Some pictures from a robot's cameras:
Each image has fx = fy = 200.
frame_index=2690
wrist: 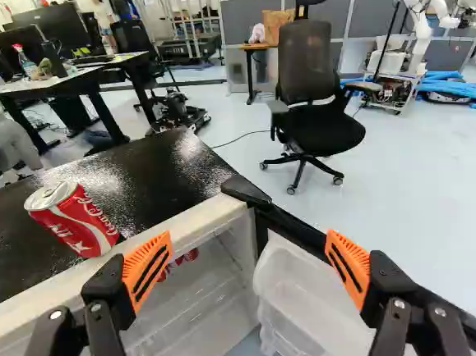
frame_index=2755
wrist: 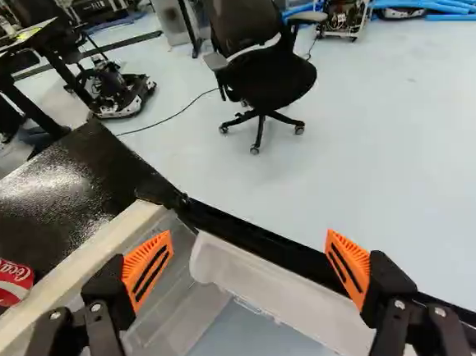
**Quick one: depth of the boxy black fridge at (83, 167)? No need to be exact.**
It's 42 centimetres away.

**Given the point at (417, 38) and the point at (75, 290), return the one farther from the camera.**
The more distant is the point at (417, 38).

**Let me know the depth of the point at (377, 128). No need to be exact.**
The depth is 136 centimetres.

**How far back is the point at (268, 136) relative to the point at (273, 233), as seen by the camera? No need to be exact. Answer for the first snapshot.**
Roughly 186 centimetres.

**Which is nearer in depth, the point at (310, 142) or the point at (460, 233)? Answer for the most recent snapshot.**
The point at (460, 233) is in front.

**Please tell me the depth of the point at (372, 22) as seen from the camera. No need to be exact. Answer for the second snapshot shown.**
I'd estimate 243 centimetres.

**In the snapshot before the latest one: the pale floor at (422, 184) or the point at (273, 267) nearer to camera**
The point at (273, 267) is nearer.

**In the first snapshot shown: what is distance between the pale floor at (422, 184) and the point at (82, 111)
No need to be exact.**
Somewhere around 398 centimetres.

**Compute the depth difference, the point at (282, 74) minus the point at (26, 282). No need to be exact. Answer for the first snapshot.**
The point at (282, 74) is farther by 102 centimetres.

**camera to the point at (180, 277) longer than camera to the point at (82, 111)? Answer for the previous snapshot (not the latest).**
No

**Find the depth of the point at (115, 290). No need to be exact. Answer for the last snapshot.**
Close to 11 centimetres.

